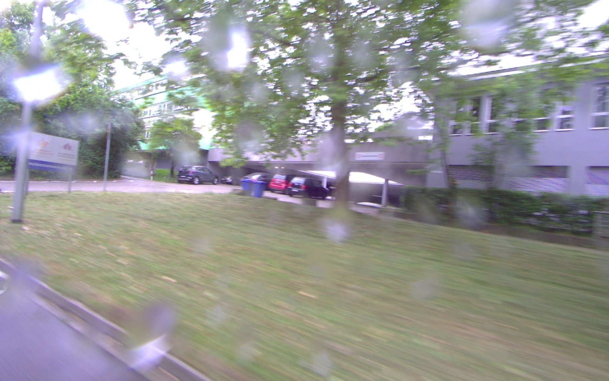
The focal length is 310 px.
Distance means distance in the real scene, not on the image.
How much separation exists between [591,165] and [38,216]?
2016 centimetres

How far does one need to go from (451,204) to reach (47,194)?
16.6 m

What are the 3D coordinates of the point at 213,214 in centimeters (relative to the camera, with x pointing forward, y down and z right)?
(989, 47, -291)

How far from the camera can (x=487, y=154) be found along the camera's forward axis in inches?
646

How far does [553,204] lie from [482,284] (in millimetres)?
10373

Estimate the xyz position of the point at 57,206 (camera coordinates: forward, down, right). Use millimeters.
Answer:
(9229, 203, -7332)

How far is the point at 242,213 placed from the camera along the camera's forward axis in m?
10.7

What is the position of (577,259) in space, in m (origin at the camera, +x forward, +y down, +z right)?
(7.43, 1.37, 6.45)

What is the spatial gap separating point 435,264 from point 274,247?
3.23m

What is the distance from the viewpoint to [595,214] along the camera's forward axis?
39.8 feet

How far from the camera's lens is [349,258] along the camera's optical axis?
20.1 ft

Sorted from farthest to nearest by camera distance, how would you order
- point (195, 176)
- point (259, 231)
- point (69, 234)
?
point (195, 176), point (259, 231), point (69, 234)

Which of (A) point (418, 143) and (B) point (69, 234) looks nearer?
(B) point (69, 234)

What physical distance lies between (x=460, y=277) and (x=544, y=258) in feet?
11.7

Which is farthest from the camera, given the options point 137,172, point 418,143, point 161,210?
point 137,172

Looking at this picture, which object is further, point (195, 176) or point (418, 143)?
point (195, 176)

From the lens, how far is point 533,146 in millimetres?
14099

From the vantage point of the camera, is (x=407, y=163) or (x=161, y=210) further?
(x=407, y=163)

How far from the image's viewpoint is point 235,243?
648 centimetres

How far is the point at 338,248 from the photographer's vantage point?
22.2 ft

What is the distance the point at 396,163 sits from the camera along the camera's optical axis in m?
19.9

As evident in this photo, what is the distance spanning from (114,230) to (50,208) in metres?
3.67

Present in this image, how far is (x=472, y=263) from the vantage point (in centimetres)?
651
